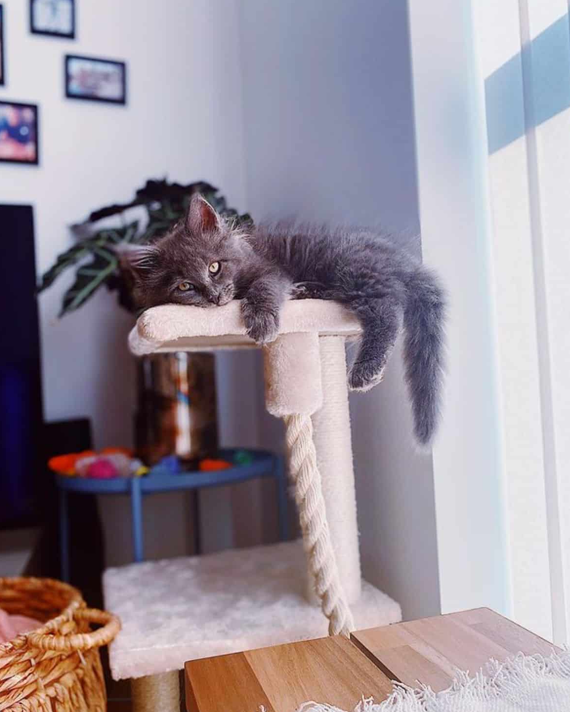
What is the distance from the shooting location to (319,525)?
0.83 m

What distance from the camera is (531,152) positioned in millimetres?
853

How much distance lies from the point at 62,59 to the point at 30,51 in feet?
0.29

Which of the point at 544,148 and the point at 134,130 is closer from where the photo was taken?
the point at 544,148

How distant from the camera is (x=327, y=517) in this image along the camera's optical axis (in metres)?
0.95

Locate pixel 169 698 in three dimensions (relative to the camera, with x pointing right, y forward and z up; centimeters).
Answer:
(-17, 89, -51)

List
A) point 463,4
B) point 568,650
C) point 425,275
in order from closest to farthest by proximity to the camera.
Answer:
point 568,650 → point 425,275 → point 463,4

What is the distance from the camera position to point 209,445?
147 cm

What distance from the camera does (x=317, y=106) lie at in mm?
1346

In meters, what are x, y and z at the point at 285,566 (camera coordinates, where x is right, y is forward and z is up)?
(0.00, 1.20, -0.42)

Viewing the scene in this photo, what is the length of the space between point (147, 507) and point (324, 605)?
1.12 meters

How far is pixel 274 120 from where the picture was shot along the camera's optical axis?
164 cm

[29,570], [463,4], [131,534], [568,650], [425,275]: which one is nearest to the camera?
[568,650]

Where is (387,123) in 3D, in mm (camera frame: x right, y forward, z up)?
(176, 1044, 402)

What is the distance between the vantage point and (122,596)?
1088mm

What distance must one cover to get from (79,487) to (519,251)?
1005 mm

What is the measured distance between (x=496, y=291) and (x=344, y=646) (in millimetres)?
585

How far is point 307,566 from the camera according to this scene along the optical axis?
1.00m

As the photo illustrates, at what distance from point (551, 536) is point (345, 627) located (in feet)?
1.02

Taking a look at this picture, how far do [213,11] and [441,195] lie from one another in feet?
4.44

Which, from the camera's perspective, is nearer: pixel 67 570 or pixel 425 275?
pixel 425 275

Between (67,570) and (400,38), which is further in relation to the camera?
(67,570)

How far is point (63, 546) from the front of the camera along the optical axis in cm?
154
